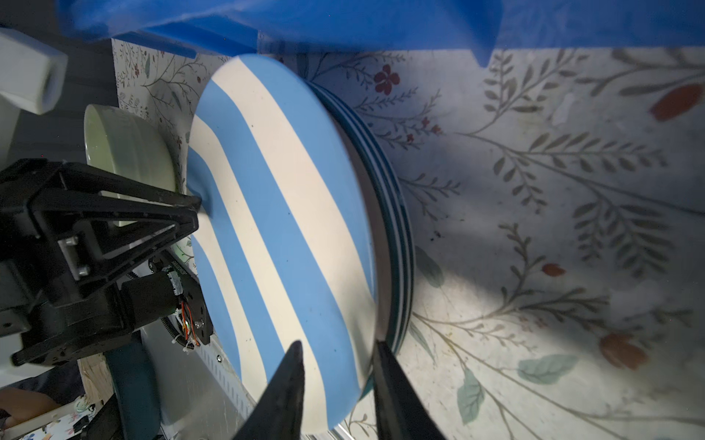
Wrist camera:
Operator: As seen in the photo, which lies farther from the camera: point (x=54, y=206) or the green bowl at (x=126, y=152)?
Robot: The green bowl at (x=126, y=152).
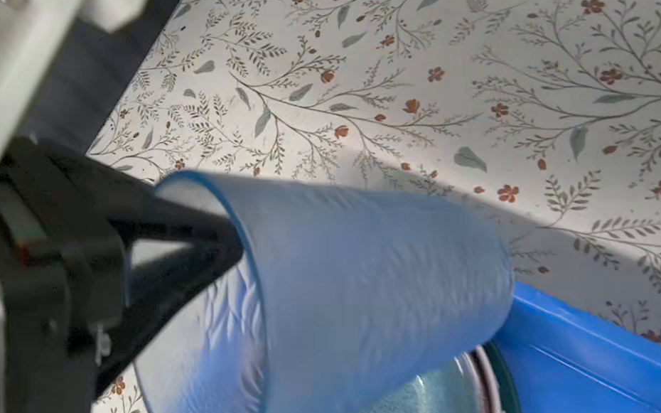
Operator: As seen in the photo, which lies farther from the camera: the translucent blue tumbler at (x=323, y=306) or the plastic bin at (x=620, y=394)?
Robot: The plastic bin.
